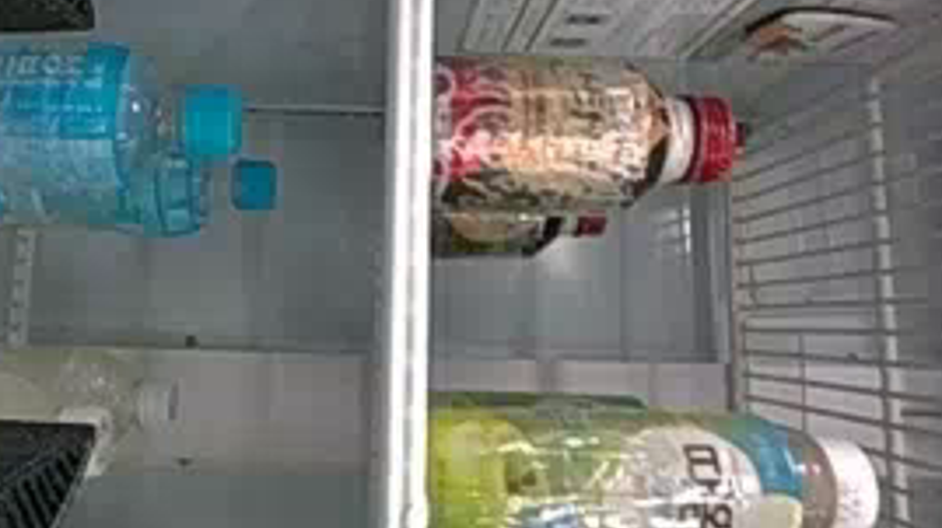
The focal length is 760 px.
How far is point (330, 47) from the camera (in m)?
0.466
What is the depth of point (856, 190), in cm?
45.1
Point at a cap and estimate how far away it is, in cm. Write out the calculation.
Location: (211, 120)
Opposite edges: (213, 89), (213, 159)
Apparent span = 159 − 89 = 70 px
Actual span ≈ 3.0 cm
Distance = focal length × actual span / apparent span = 760 × 3.0 / 70 = 32.6 cm
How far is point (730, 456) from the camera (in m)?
0.288
